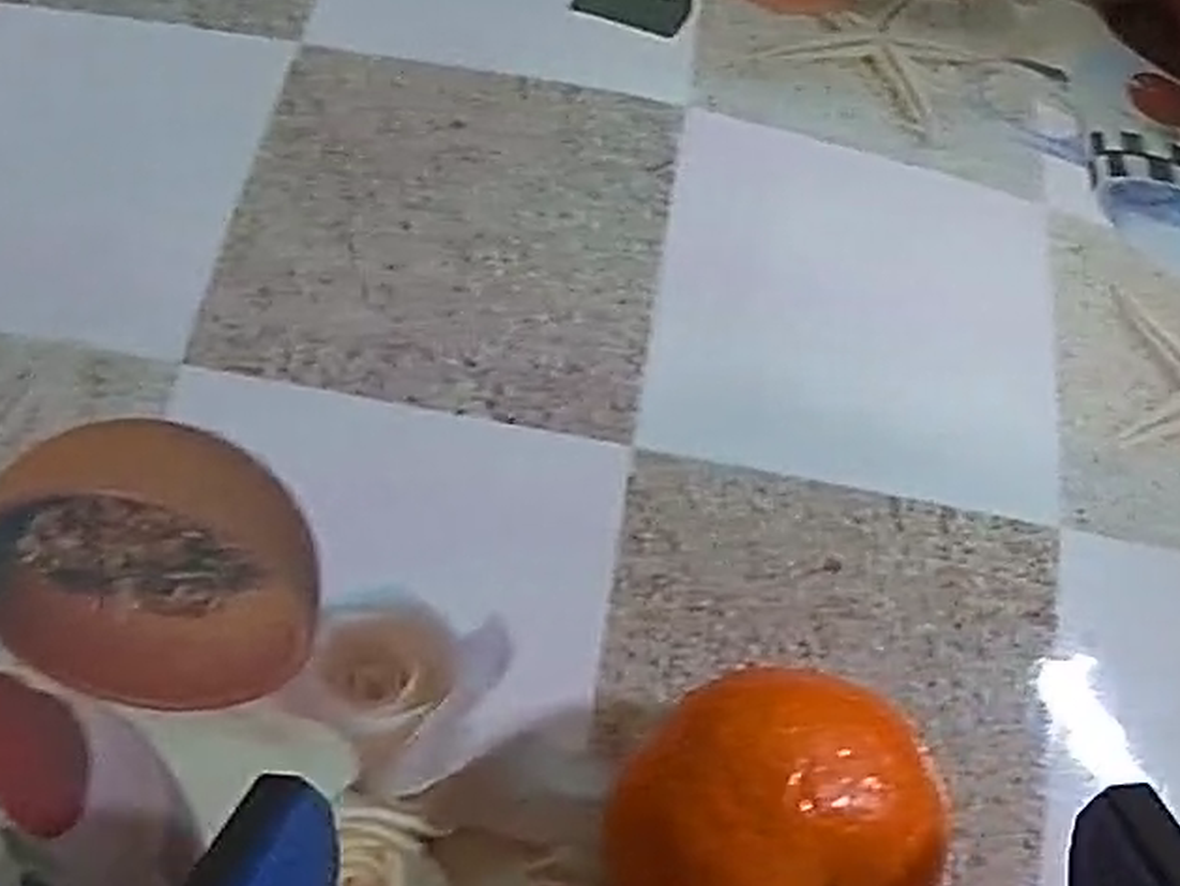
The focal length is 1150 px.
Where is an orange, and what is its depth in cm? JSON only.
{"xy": [771, 838], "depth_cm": 11.6}
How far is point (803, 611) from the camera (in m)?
0.161
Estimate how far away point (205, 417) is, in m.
0.153
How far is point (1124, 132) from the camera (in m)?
0.214
